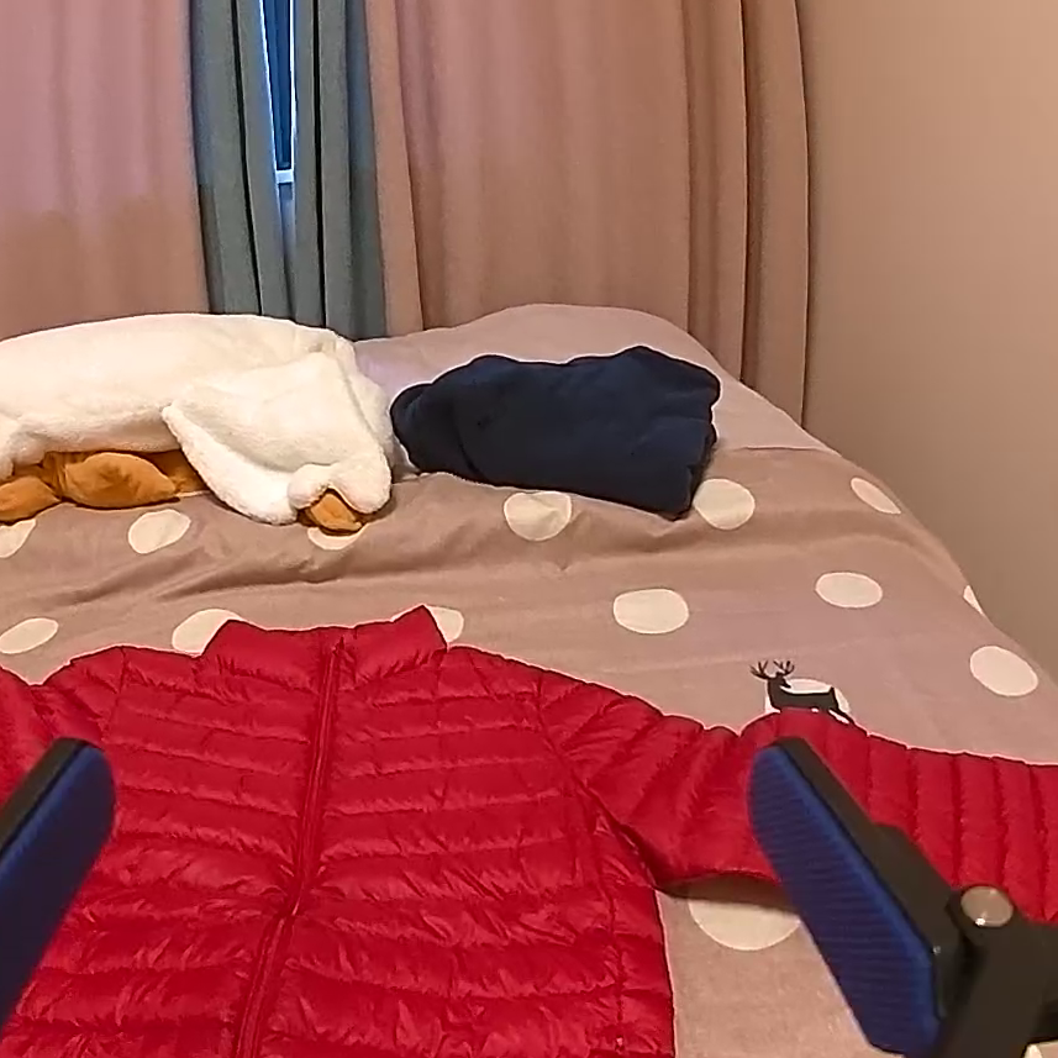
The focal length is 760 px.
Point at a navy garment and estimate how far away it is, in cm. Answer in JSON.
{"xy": [619, 426], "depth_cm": 74.0}
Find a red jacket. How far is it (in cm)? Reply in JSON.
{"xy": [337, 1045], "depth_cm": 26.8}
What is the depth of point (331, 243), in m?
1.368
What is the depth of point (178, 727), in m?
0.481
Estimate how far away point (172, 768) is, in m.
0.446
